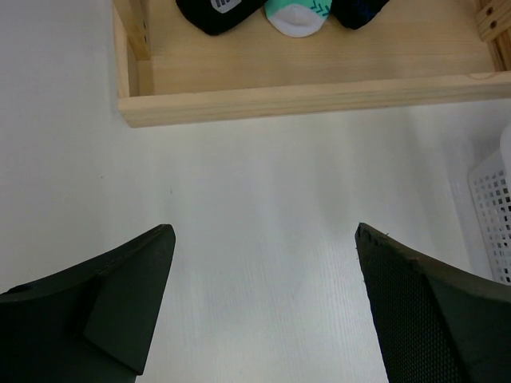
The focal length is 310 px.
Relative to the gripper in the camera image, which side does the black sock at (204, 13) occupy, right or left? Left.
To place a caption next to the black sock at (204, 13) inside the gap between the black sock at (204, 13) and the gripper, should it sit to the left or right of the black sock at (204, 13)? Right.
